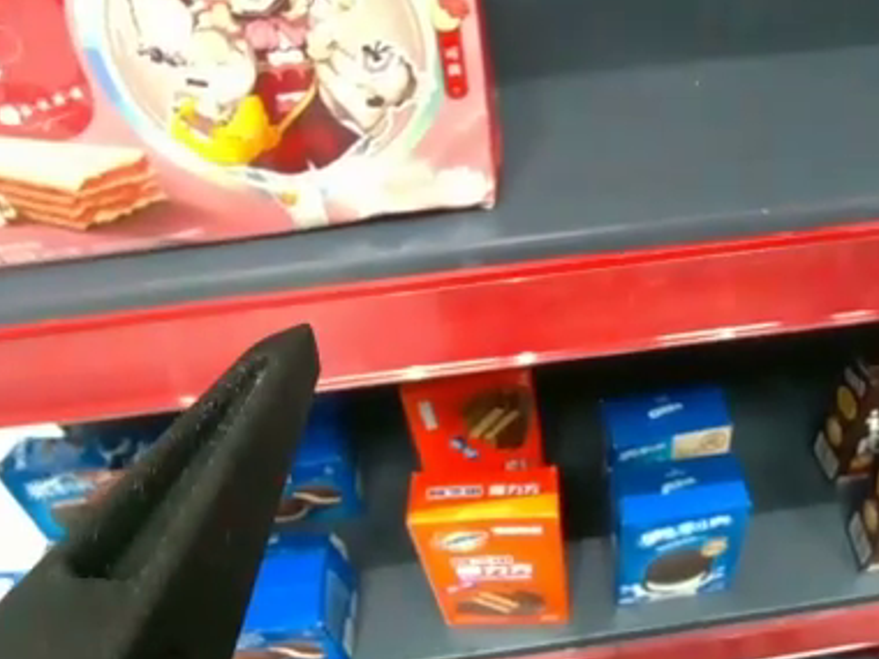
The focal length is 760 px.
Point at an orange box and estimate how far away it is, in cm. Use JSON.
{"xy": [482, 516], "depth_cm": 48.1}
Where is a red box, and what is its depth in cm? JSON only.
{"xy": [79, 116], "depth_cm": 23.9}
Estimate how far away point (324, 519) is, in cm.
65.0
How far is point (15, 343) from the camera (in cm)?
27.1
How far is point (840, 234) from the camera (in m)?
0.29
